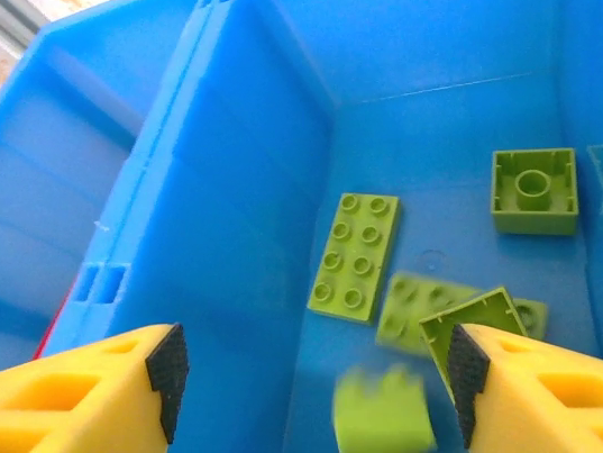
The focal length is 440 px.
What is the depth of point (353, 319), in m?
0.20
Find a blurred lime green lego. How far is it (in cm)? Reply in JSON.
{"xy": [384, 417], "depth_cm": 14.8}
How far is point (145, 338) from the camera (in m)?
0.08
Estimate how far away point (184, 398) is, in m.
0.14
